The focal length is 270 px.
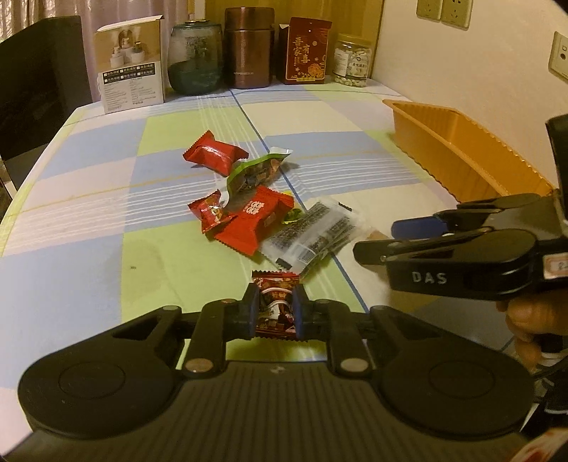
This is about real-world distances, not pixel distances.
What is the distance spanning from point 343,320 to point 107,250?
0.696 ft

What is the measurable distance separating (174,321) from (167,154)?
287 mm

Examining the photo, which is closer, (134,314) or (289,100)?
(134,314)

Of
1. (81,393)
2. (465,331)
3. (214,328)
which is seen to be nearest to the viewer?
(81,393)

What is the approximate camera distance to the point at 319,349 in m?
0.16

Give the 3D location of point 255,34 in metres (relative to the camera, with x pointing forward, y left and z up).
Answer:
(0.454, 0.043, 0.400)

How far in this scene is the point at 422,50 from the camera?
49.4 cm

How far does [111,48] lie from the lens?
0.34 m

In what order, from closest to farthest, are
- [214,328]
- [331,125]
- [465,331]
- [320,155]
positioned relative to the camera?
[214,328] < [465,331] < [320,155] < [331,125]

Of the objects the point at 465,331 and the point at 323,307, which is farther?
the point at 465,331

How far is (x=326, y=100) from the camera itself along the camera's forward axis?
50.2cm

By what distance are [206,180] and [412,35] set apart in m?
0.67

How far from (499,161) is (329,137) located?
1.018 feet

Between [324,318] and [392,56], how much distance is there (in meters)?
0.79

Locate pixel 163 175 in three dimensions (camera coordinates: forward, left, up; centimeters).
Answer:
(28.7, 13.2, 5.8)

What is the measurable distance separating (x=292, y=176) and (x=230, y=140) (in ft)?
0.39

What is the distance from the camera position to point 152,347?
0.06m

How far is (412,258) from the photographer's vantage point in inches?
5.19

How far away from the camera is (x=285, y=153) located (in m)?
0.29

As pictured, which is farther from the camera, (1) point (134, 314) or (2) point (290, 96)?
(2) point (290, 96)

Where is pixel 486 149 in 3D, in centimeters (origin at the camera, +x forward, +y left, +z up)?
(34.7, -37.4, 13.4)

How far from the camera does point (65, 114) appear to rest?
0.52m

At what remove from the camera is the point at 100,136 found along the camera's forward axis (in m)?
0.36
